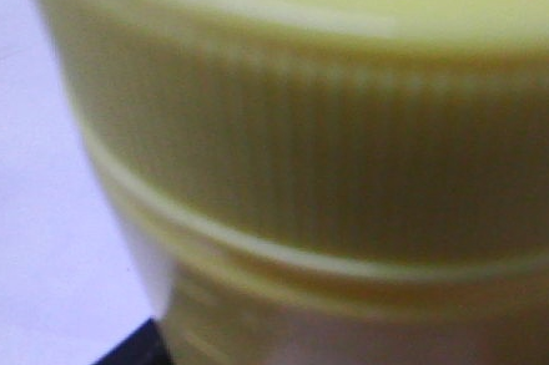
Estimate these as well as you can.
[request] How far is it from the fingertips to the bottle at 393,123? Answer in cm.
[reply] 5.5
